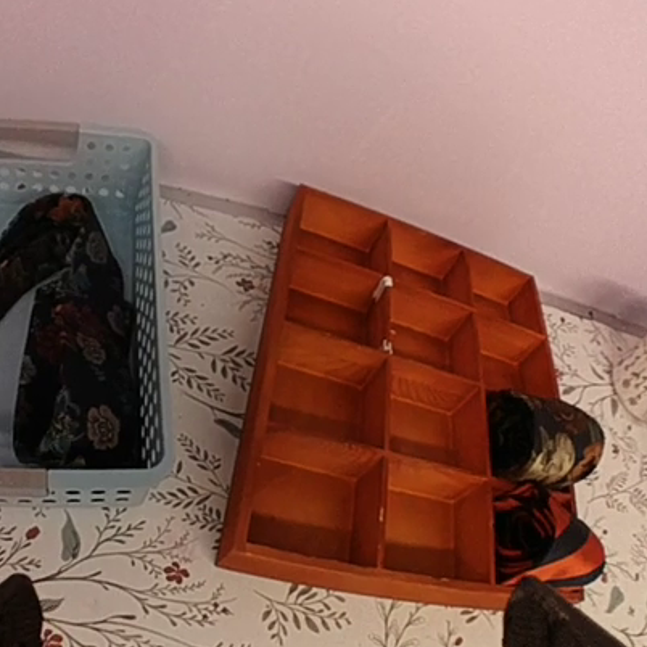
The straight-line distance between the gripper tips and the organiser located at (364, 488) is 11.2 inches.
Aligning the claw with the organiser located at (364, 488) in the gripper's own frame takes 2.5 inches to the right and 6.5 inches down.
